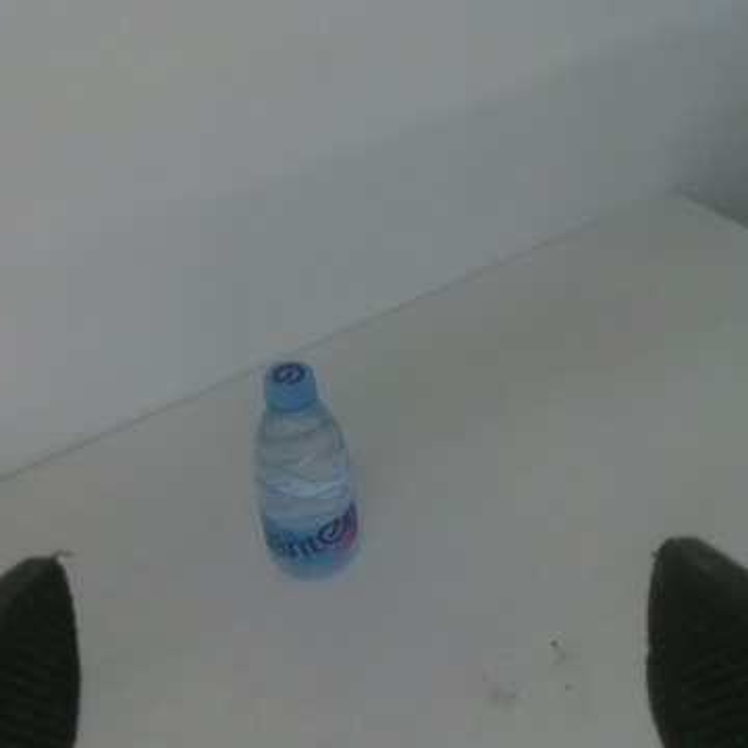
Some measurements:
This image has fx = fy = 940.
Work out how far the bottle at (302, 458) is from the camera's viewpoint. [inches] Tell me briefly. Around 22.3 inches.
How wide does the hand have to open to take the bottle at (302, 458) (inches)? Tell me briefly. Best guess: 2.3 inches.
